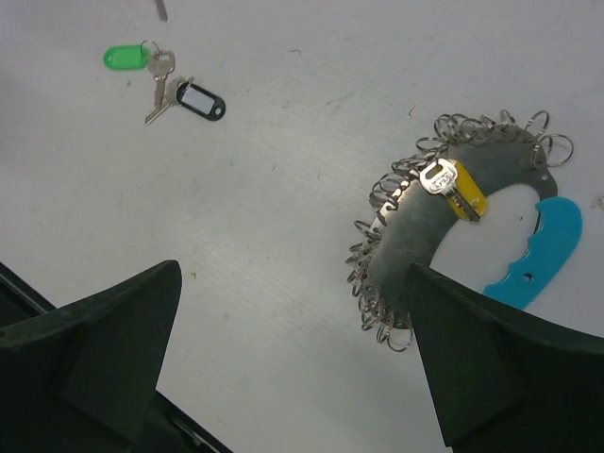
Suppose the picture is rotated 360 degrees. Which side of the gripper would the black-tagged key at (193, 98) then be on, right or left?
left

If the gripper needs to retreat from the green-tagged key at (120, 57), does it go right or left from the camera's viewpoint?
right

